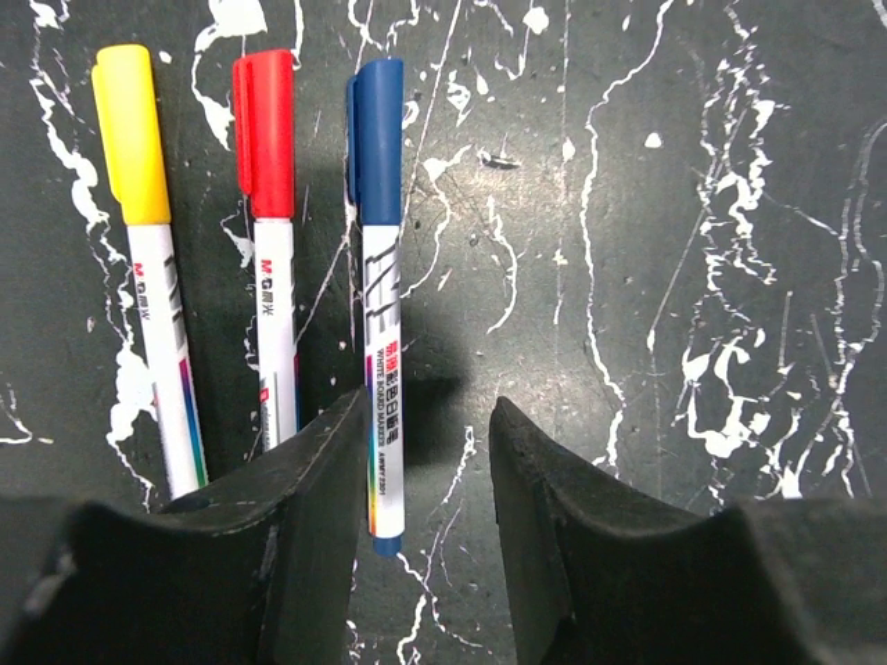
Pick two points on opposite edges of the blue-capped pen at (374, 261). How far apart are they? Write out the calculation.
Real size ~ 13.8 cm
Edge pixels: (374, 61), (376, 550)
Size in pixels = sqrt((376 - 374)**2 + (550 - 61)**2) = 489 px
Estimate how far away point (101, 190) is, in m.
0.142
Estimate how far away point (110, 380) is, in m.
0.152
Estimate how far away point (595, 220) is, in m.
0.163
